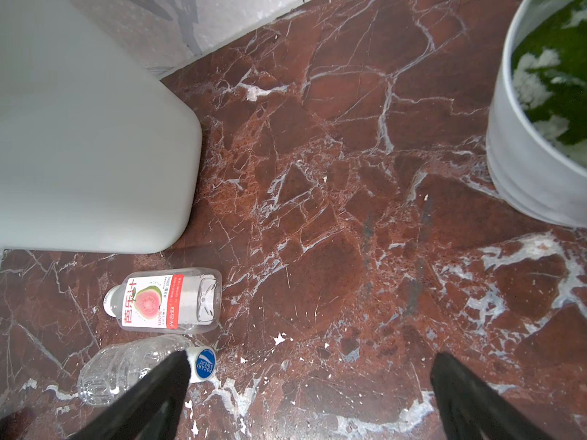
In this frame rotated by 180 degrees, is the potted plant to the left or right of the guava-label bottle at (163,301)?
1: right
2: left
2
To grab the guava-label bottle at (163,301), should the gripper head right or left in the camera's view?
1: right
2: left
2
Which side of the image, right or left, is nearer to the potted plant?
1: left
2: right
2
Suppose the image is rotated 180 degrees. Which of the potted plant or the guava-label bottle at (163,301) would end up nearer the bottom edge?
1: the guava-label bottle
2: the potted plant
2
